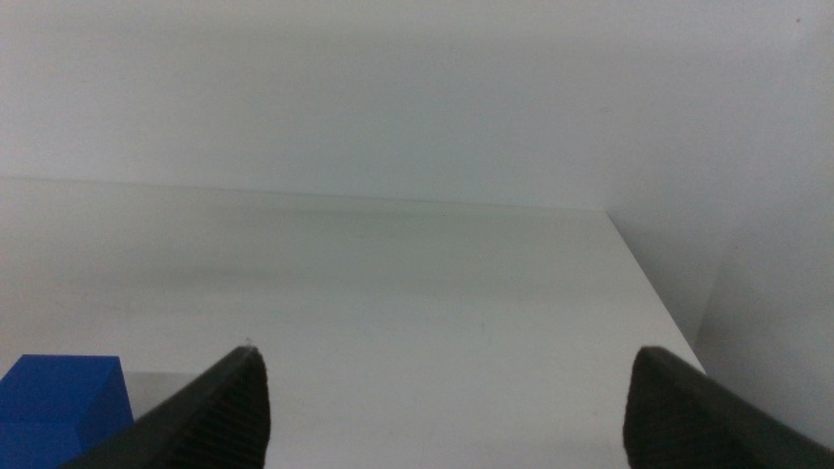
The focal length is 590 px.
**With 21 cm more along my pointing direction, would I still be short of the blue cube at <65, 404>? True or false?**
false

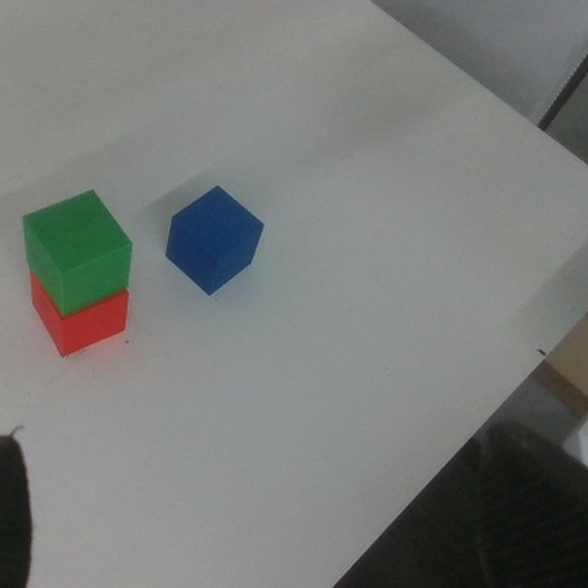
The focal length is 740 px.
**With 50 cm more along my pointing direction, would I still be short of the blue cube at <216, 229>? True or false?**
false

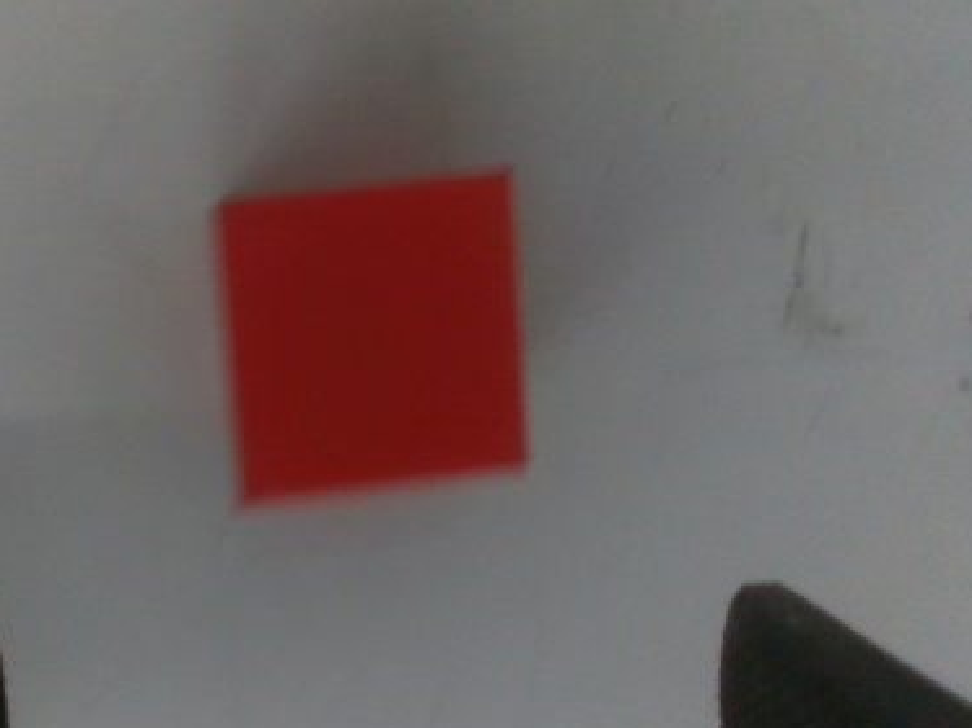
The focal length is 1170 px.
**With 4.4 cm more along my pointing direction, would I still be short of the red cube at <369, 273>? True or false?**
true

